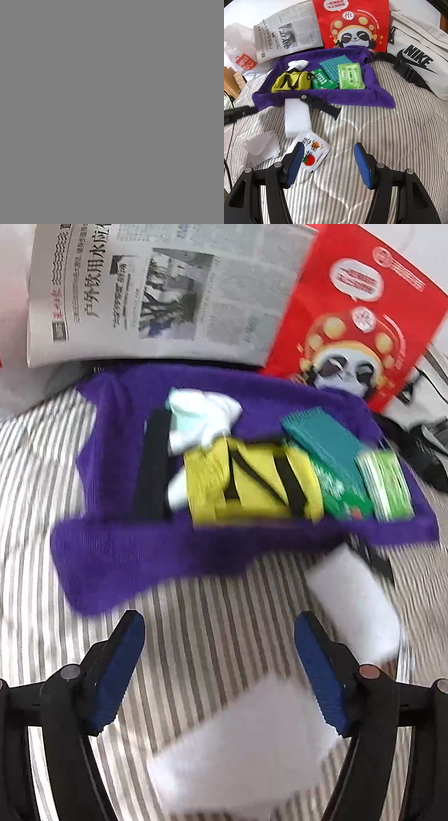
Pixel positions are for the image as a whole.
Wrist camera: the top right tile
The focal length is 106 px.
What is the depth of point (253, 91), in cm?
35.6
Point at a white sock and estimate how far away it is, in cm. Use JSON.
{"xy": [299, 64], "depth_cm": 31.0}
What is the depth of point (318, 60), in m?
0.34
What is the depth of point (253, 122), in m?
0.27
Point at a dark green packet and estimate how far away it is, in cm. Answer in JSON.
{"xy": [322, 81], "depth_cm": 26.5}
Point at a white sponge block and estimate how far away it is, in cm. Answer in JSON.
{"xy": [297, 119], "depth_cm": 19.4}
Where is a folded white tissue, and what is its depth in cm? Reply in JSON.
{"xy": [261, 148], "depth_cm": 21.8}
